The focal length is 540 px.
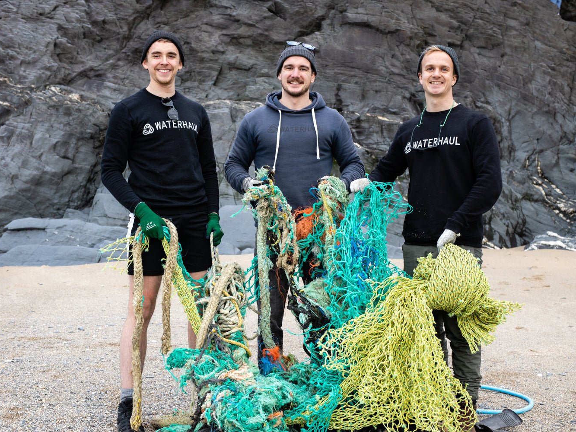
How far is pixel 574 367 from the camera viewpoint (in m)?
4.27

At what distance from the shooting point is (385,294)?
2.76 m

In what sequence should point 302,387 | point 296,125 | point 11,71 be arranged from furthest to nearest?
1. point 11,71
2. point 296,125
3. point 302,387

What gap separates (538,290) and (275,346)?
5.26 meters

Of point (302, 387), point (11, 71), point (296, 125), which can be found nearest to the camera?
point (302, 387)

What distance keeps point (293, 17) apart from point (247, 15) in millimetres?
1210

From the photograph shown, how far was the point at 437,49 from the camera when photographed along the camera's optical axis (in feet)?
10.0

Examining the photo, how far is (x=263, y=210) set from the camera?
2.97 meters

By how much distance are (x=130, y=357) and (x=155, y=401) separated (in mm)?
483

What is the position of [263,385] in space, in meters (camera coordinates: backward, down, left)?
(-2.58, 0.82, 0.12)

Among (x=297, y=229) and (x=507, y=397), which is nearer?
(x=297, y=229)

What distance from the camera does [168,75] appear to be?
321cm

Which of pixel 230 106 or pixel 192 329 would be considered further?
pixel 230 106

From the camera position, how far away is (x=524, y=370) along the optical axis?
14.0 ft

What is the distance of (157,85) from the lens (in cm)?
326

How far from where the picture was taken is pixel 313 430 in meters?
2.65

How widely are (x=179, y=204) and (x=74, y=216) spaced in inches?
422

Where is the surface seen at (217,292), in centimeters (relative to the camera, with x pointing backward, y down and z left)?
(-283, 40, 37)

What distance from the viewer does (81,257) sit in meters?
9.42

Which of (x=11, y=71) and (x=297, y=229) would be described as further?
(x=11, y=71)

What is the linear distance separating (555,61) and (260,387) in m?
14.2

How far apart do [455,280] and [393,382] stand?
1.88 feet

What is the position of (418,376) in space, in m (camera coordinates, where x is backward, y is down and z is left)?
(-2.45, 0.73, -0.59)
